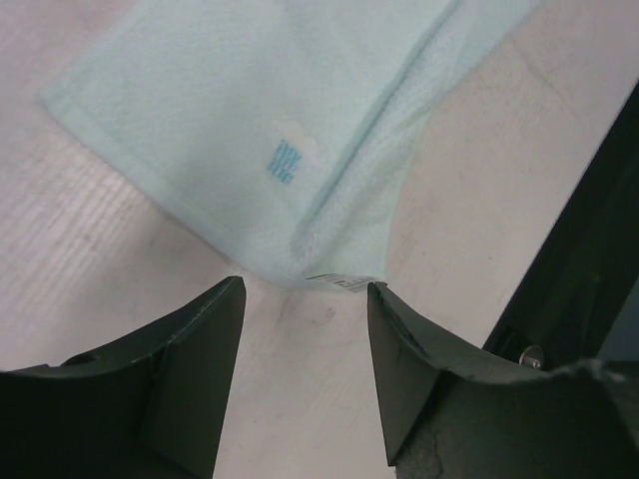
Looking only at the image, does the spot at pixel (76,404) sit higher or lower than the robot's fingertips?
lower
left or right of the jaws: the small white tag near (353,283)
right
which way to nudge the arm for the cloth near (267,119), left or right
left
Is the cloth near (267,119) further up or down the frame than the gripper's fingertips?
up
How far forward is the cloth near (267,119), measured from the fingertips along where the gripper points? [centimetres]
12.5
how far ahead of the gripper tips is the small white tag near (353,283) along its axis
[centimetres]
6.9
